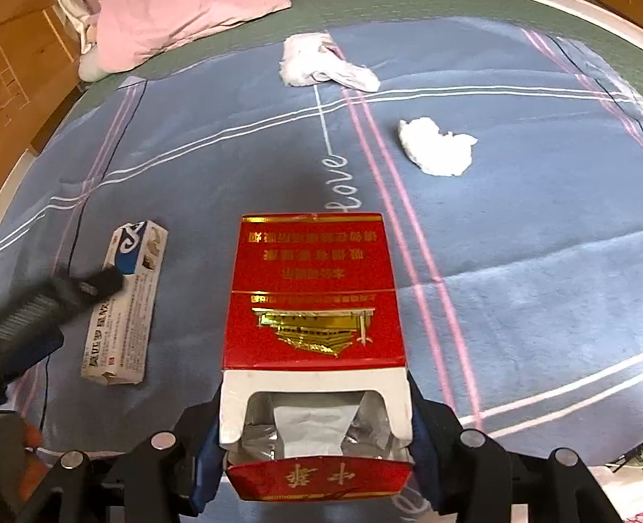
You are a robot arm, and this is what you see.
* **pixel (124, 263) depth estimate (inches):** 9.1
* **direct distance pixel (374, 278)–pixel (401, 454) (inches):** 2.2
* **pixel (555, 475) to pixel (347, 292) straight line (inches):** 3.3
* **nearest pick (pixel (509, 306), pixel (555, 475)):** pixel (555, 475)
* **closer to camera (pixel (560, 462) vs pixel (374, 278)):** pixel (560, 462)
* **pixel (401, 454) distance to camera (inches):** 3.2
